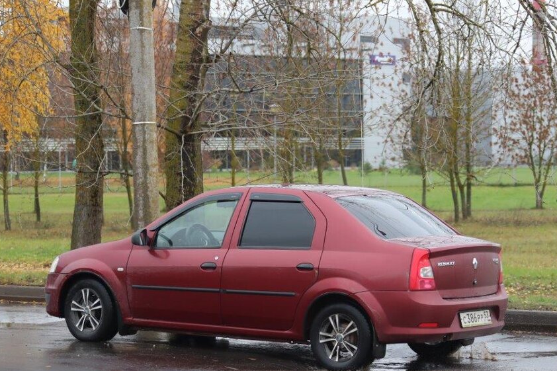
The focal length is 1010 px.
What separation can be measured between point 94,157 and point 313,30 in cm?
767

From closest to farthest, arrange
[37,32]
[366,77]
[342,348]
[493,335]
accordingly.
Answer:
[342,348] < [493,335] < [37,32] < [366,77]

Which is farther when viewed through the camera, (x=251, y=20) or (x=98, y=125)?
(x=98, y=125)

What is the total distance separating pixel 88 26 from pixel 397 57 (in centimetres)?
3348

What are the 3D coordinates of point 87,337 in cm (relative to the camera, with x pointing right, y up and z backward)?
(-192, -153, -1012)

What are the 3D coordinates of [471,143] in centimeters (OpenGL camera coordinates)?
(702, 152, -3653)

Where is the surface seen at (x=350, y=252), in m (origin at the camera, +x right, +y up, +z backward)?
(0.60, -0.56, -8.35)

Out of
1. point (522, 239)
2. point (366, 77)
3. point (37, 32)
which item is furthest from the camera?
point (522, 239)

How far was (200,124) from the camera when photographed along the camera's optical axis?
13.9 m

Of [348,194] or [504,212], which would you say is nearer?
[348,194]

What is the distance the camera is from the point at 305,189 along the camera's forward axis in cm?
904

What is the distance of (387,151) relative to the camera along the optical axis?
4412 cm

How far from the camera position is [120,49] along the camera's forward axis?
1596 centimetres

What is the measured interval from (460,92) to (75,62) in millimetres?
20979

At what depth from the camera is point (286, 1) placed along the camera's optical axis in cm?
1418

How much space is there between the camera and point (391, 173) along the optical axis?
78.7 meters

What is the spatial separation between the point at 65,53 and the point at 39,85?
47.9 inches

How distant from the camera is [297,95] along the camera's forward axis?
14.5m

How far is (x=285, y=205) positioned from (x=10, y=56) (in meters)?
8.32

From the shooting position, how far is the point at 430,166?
54.6 ft

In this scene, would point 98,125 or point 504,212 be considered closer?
point 98,125

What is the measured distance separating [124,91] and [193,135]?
284cm

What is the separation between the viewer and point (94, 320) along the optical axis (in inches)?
397
